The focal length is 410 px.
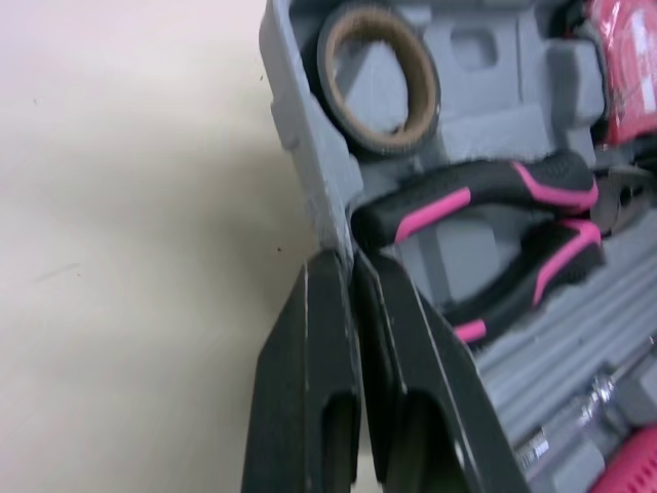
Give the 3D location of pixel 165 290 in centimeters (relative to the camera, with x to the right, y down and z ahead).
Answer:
(-5.0, 1.3, 12.3)

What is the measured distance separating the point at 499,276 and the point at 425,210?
0.046 meters

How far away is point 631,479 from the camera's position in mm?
117

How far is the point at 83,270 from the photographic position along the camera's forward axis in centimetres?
11.9

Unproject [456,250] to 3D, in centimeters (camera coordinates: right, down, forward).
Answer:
(4.0, 0.1, 12.7)

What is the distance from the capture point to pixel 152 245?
12.9 centimetres

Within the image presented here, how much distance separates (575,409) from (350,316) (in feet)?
0.342

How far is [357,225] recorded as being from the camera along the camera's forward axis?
0.324 ft

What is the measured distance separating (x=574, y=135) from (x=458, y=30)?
0.063 m

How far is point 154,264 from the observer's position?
0.413 ft

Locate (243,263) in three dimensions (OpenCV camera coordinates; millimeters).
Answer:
(-28, 5, 133)

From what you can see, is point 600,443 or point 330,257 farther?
point 600,443

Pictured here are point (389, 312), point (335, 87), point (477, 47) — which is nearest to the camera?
point (389, 312)

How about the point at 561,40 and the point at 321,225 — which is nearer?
the point at 321,225

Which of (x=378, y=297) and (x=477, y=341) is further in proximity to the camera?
(x=477, y=341)

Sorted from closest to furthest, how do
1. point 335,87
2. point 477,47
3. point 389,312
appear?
point 389,312, point 335,87, point 477,47

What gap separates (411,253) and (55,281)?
0.104 m

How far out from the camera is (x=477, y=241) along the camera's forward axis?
0.131 m

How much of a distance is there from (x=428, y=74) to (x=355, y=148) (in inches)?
1.30

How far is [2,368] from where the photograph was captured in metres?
0.100

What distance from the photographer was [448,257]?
0.126 meters

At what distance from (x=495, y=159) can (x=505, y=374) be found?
6.5 centimetres

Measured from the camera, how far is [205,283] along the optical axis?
5.00 inches
